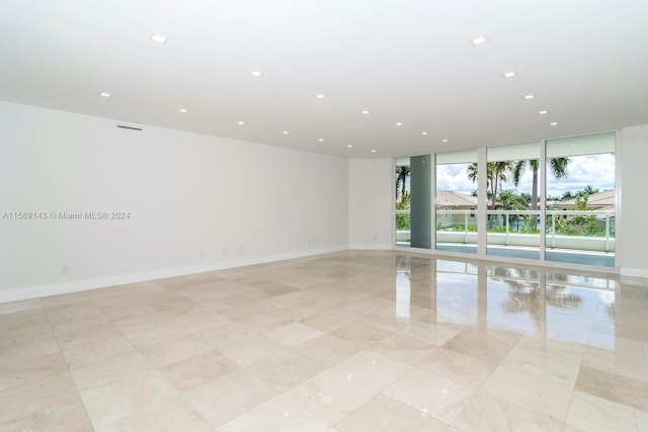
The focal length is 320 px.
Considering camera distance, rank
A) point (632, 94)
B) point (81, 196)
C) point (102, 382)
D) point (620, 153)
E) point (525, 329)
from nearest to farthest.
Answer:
point (102, 382) → point (525, 329) → point (632, 94) → point (81, 196) → point (620, 153)

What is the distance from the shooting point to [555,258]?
7699 millimetres

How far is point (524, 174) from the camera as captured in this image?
26.1ft

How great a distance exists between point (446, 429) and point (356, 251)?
7.94 meters

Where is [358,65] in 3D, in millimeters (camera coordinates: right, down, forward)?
(384, -1658, 3506)

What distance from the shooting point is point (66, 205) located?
17.3ft

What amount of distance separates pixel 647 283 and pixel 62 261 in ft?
33.6

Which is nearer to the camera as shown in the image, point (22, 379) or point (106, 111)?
point (22, 379)

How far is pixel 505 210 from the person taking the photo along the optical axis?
8352mm

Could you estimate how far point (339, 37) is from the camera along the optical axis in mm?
2945

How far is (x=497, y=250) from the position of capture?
8.70 m

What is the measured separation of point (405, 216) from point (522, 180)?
3.40m

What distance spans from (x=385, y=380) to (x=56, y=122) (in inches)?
244

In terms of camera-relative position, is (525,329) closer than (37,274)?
Yes

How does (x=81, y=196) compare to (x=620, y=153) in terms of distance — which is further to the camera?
(x=620, y=153)

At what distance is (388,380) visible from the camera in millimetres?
2607

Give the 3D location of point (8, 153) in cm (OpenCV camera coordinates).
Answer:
(-473, -94, 479)

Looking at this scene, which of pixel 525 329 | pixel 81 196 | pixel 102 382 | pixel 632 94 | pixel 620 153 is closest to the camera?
pixel 102 382

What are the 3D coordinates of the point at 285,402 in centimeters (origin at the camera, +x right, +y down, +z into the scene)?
(-28, 136, 233)

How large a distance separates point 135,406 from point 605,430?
3.17 meters

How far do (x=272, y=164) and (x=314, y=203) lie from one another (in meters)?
1.81

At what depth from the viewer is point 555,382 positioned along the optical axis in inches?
102

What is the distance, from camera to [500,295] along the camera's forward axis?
5.06 metres
